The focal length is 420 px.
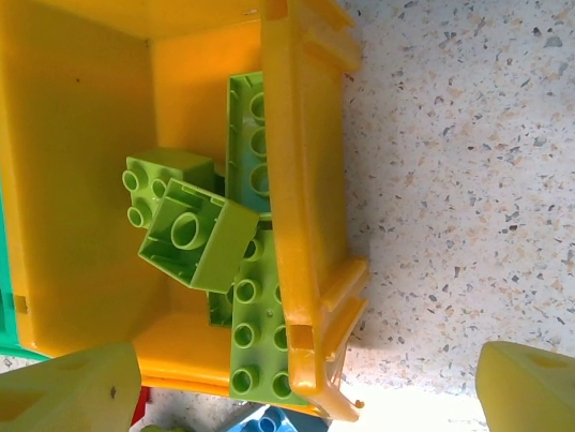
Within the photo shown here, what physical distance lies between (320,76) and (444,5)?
0.201 ft

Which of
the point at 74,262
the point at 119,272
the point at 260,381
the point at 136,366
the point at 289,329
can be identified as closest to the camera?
the point at 136,366

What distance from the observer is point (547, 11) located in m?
0.145

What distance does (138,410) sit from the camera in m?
0.247

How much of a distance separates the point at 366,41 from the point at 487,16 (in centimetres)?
4.7

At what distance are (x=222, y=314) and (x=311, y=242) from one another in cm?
10.5

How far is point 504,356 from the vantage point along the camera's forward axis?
8.1 cm

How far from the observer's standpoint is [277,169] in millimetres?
113

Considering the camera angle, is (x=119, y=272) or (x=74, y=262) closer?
(x=74, y=262)

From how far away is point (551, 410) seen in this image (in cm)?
6.7

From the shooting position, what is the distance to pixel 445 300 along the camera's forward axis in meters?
0.175

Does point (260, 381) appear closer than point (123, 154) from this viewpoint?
Yes

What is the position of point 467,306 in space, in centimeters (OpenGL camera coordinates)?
(7.5, -3.7, -17.2)

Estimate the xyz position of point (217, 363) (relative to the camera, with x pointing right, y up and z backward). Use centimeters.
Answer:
(-2.9, -6.2, -17.7)

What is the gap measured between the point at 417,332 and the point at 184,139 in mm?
143

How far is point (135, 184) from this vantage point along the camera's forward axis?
176mm

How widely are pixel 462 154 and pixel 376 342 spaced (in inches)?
3.57

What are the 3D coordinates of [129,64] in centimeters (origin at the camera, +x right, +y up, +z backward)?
(-7.5, 7.2, -19.9)

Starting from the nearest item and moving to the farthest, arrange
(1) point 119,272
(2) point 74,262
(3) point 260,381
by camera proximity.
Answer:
(3) point 260,381 < (2) point 74,262 < (1) point 119,272

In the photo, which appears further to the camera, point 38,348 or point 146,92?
point 146,92

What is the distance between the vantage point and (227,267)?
14.9 cm

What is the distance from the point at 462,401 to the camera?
17.8cm

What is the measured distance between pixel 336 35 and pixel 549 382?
0.118 metres
